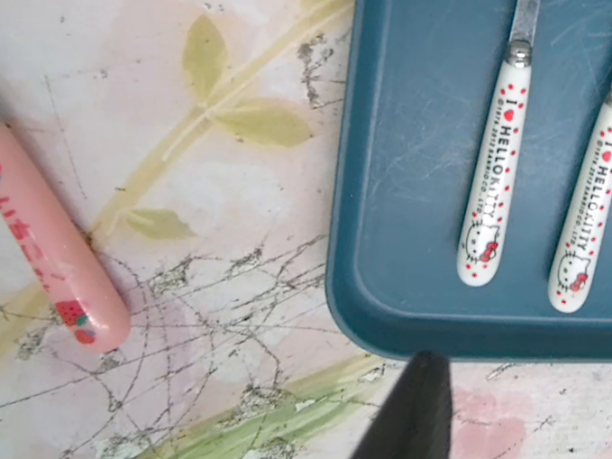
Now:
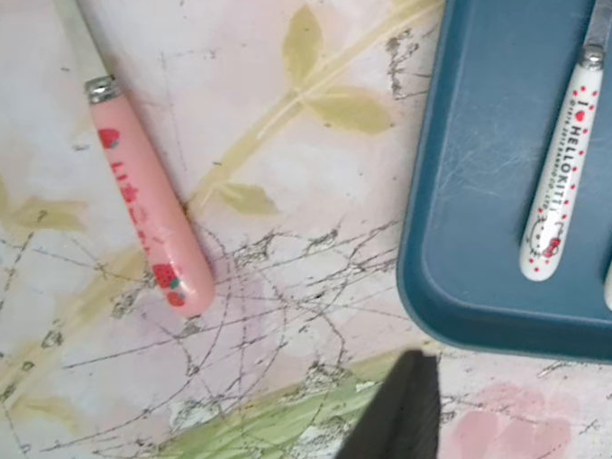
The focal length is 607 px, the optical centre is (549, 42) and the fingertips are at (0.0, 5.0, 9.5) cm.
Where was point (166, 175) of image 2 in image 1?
[62, 205]
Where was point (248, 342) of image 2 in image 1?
[173, 371]
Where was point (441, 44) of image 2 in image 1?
[355, 48]
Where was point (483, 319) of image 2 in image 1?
[423, 327]
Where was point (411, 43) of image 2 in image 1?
[325, 49]
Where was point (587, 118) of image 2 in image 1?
[517, 117]
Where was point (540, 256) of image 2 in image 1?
[477, 261]
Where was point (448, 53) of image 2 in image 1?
[364, 57]
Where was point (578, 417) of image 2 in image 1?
[531, 415]
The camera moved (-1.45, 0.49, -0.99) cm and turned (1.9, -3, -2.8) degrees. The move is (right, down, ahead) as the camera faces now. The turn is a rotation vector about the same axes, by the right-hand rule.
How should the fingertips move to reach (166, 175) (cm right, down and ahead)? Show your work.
In image 1: (62, 205)
Lens distortion: small
Corrected for the turn = (62, 205) rotated by (-1.9, 3, 2.8) degrees = (101, 197)
Parallax in x = 101 - 166 = -65 px
Pixels from centre = 101 - 549 = -448 px
Depth = (focal length * move right - pixels from centre * move ahead) / parallax = (607 * (-1.45) - (-448) * (-0.99)) / (-65) = (-880.15 - 443.52) / (-65) = -1323.67 / (-65) = 20.4 cm
Right of the camera ~ -12.9 cm
Down from the camera ~ 4.2 cm
From the fingertips = (right, down, depth) - fingertips = (-12.9, 4.2, 20.4) - (0.0, 5.0, 9.5) = (-12.9, -0.8, 10.9) cm
Is that point where the fingertips would close? no
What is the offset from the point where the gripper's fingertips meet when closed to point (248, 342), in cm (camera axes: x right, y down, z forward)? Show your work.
In image 1: (173, 371)
Lens distortion: small
Corrected for the turn = (173, 371) rotated by (-1.9, 3, 2.8) degrees = (194, 369)
Parallax in x = 194 - 248 = -54 px
Pixels from centre = 194 - 549 = -355 px
Depth = (focal length * move right - pixels from centre * move ahead) / parallax = (607 * (-1.45) - (-355) * (-0.99)) / (-54) = (-880.15 - 351.45) / (-54) = -1231.6 / (-54) = 22.8 cm
Right of the camera ~ -11.3 cm
Down from the camera ~ 10.6 cm
From the fingertips = (right, down, depth) - fingertips = (-11.3, 10.6, 22.8) - (0.0, 5.0, 9.5) = (-11.3, 5.6, 13.3) cm
Is that point where the fingertips would close? no
